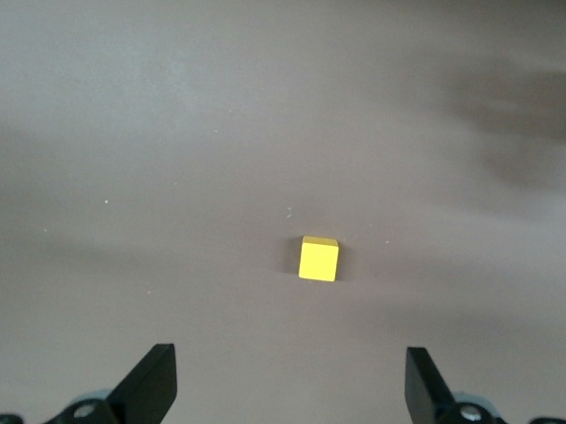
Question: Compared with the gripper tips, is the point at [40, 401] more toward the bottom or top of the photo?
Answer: bottom

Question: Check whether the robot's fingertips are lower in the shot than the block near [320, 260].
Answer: yes

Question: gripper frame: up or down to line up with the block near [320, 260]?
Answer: down

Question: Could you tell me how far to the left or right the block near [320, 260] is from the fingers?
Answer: right by 0.6 inches

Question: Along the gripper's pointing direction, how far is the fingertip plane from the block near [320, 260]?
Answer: 14.2 inches

